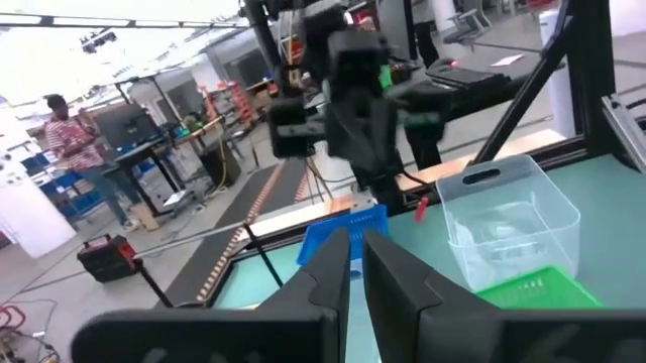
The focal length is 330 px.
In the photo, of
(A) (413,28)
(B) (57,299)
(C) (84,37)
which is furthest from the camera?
(C) (84,37)

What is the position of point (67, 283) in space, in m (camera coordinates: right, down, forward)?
(-2.699, 1.037, 3.372)

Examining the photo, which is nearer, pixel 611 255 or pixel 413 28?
pixel 611 255

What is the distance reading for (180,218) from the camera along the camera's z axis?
400.2 cm

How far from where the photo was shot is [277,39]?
98.0cm

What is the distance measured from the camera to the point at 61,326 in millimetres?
2656

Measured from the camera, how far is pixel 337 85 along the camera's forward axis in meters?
0.319

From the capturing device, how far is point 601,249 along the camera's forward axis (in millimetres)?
389

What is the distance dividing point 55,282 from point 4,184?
1.487 meters

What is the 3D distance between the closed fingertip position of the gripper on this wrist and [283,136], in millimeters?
235

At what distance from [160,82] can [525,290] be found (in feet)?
16.793

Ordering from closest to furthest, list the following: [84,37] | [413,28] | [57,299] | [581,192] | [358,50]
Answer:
1. [358,50]
2. [581,192]
3. [413,28]
4. [57,299]
5. [84,37]

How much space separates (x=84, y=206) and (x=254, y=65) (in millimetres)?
3158

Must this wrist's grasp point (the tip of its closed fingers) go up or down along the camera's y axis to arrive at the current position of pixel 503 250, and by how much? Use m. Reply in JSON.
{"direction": "down", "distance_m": 0.056}

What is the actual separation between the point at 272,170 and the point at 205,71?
185.3 cm

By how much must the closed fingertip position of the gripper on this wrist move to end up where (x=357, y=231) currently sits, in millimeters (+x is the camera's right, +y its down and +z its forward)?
(50, 69, 504)

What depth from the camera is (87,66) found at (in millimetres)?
4323

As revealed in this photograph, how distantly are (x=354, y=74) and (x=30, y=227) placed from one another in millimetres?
5401

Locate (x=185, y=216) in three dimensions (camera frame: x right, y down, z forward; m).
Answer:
(-1.714, 0.388, 3.973)

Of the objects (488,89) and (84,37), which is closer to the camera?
(488,89)

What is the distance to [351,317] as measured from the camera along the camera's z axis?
458 millimetres

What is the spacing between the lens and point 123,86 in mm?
4454

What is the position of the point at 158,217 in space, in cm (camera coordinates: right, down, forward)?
(-212.7, 41.8, 414.6)

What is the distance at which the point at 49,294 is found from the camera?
3260mm

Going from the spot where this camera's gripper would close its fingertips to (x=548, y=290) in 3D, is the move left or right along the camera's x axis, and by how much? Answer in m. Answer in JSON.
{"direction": "right", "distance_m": 0.208}

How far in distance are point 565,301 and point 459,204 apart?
10.32 inches
